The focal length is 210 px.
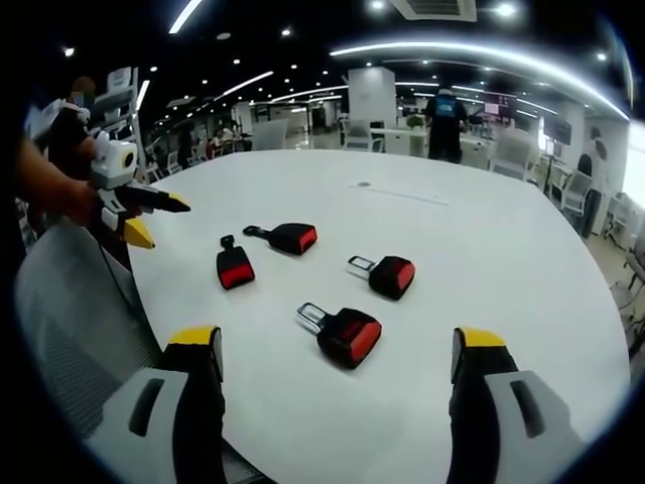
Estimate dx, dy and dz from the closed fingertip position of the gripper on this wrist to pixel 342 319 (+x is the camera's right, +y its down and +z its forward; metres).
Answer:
(0.008, 0.014, 0.068)

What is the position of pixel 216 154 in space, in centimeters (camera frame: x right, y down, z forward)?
(-263.9, -198.4, 421.1)

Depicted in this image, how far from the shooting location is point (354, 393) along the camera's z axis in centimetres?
14.7

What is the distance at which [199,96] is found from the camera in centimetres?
433.6

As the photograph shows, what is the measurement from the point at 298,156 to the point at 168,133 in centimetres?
591.3

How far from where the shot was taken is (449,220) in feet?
1.346

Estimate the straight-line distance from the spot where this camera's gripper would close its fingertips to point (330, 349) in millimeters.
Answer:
63

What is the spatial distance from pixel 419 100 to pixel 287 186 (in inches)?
228.13

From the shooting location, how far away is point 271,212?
1.616ft

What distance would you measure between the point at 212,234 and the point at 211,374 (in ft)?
1.342

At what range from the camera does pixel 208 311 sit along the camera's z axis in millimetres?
232

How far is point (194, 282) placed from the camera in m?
0.279

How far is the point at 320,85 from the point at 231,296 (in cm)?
662.0

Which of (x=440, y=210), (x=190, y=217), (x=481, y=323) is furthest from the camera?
(x=190, y=217)

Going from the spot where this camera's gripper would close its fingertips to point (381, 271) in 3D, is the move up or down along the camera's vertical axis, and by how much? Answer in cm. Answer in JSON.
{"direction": "up", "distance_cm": 2.3}

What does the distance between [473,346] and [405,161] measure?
1.051 metres

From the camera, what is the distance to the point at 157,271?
30.3 centimetres

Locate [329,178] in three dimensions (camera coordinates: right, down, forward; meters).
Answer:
(0.000, -0.208, 0.712)

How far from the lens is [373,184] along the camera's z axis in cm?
64.0

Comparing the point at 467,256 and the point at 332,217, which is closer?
the point at 467,256

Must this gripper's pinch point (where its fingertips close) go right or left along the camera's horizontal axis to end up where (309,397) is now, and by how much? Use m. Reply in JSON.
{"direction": "left", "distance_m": 0.020}

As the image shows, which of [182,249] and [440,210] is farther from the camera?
[440,210]

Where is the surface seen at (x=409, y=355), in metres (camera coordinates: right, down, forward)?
(0.078, 0.111, 0.174)

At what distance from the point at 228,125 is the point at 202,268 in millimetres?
6516

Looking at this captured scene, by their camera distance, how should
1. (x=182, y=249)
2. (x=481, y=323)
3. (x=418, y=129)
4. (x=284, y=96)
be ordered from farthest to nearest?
(x=284, y=96), (x=418, y=129), (x=182, y=249), (x=481, y=323)

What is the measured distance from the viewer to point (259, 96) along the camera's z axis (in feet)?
17.178

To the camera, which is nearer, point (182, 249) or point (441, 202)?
point (182, 249)
